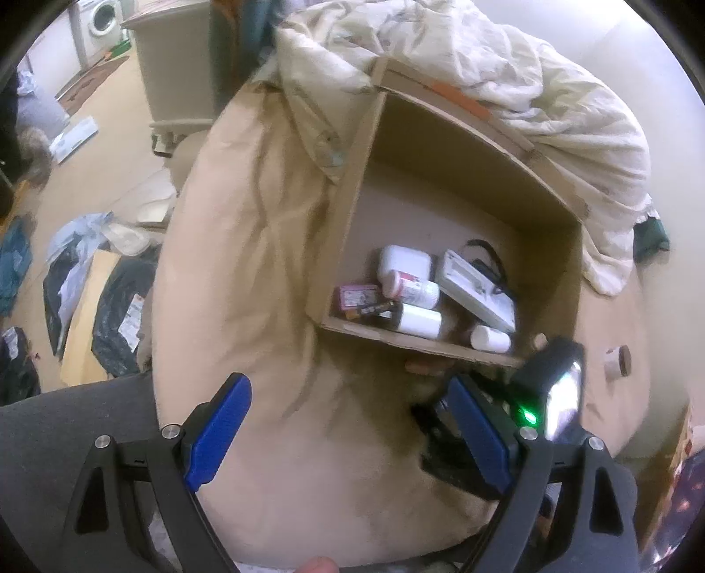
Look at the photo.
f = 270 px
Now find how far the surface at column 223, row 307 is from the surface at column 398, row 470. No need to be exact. 232 mm
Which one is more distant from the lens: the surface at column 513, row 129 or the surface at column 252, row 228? The surface at column 513, row 129
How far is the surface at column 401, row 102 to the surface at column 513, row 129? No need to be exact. 288 mm
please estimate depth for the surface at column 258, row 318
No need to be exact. 235 mm
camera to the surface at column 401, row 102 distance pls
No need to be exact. 169 mm
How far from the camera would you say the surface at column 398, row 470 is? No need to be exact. 230 mm
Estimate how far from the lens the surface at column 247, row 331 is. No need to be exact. 229 mm
